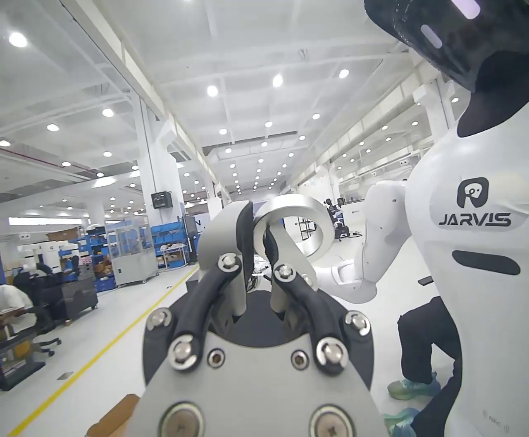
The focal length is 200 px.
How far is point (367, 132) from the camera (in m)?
7.55
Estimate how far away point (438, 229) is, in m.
0.23
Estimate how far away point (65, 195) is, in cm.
700.0
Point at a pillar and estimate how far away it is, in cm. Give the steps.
Location: (158, 167)
Edges: (137, 161), (173, 157)
Apparent size = √((173 − 137)² + (161 − 157)²) = 36 px
Real size ≈ 106.2 cm
Depth = focal length × real size / apparent size = 200 × 106.2 / 36 = 590.0 cm
